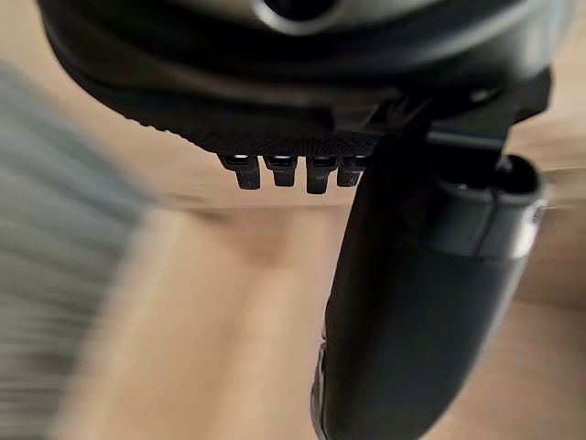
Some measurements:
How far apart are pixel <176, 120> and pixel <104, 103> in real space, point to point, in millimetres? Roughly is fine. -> 13 mm
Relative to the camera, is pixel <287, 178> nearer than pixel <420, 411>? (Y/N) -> N
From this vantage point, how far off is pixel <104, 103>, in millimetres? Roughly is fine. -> 53 mm
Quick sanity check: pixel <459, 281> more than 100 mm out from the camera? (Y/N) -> N
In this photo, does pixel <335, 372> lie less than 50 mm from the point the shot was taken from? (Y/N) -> N
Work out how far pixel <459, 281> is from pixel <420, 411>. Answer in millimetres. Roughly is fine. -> 36 mm
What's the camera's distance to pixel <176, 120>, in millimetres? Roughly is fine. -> 56 mm
